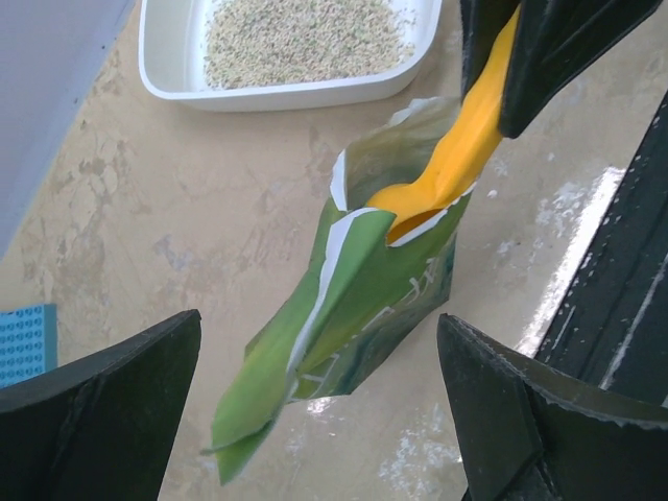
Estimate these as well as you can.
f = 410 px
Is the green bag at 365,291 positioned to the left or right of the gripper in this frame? Right
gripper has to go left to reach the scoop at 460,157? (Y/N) N
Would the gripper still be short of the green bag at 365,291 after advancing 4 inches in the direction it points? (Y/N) N
